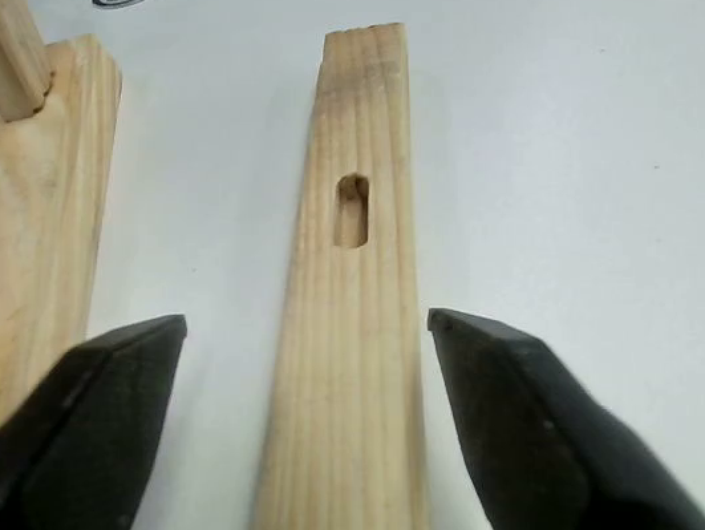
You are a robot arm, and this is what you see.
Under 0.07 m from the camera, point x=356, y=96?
No

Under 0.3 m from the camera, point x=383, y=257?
Yes

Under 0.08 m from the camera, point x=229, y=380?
No

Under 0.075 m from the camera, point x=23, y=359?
No

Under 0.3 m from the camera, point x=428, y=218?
Yes

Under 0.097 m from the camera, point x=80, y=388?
Yes

